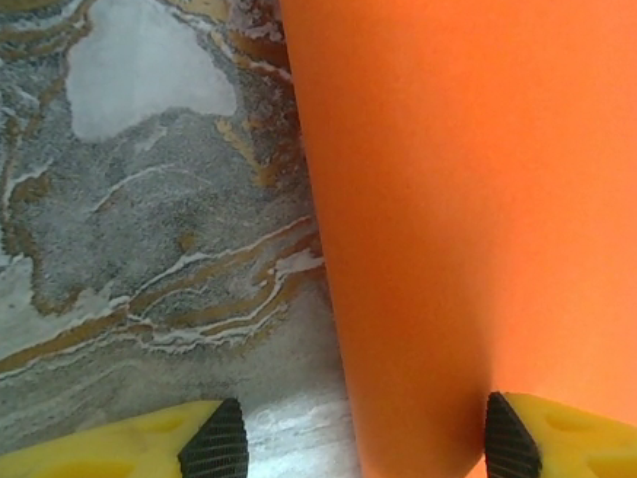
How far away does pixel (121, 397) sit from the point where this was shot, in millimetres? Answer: Pixel (121, 397) sits about 86 mm away.
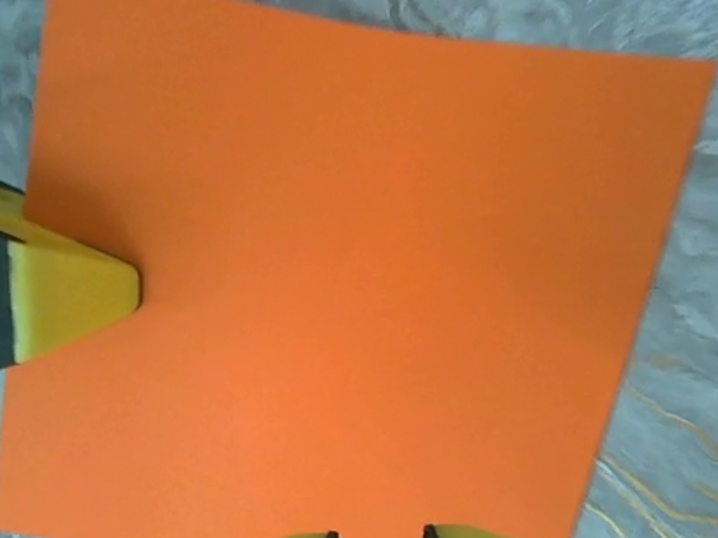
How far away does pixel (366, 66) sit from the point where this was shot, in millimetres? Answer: Pixel (366, 66) sits about 198 mm away.
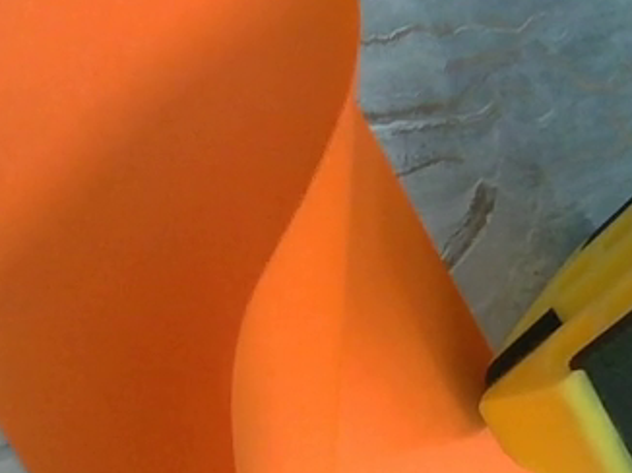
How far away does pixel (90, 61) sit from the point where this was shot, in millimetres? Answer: Pixel (90, 61) sits about 140 mm away.
